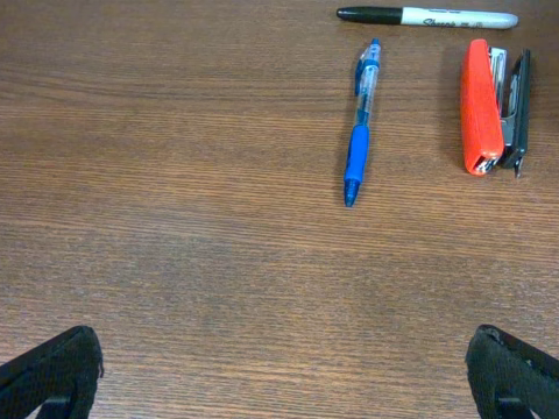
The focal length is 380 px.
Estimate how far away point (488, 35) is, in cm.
28.9
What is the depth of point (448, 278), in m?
0.205
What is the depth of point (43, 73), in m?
0.297
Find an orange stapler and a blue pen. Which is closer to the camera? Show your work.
Orange stapler: pixel (495, 132), depth ~ 22.1 cm
Blue pen: pixel (366, 71), depth ~ 26.7 cm
Depths: 22.1 < 26.7
Closer to the camera: orange stapler
